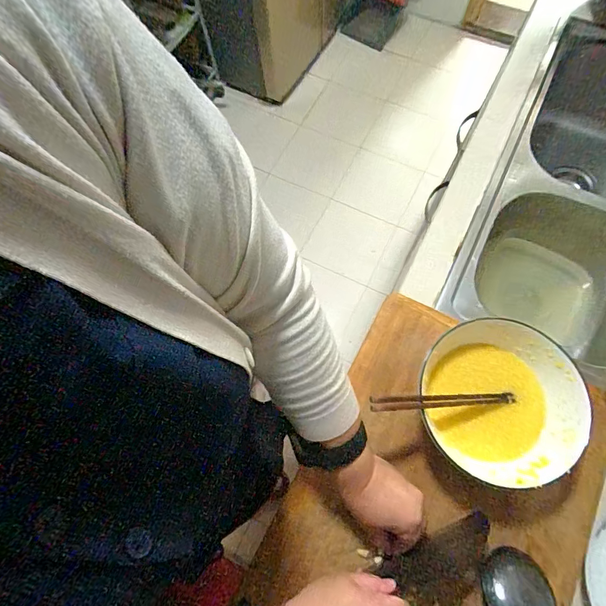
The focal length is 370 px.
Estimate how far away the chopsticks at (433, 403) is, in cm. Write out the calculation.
Edges: (369, 405), (515, 396)
Real size ~ 16.9 cm
Size in pixels = sqrt((515 - 369)**2 + (405 - 396)**2) = 146 px
Distance from the camera = focal length * real size / size in pixels = 370 * 16.9 / 146 = 42.8 cm
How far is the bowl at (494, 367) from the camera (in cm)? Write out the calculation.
Edges: (421, 411), (592, 411)
Real size ~ 20.8 cm
Size in pixels = 592 - 421 = 171 px
Distance from the camera = focal length * real size / size in pixels = 370 * 20.8 / 171 = 45.0 cm
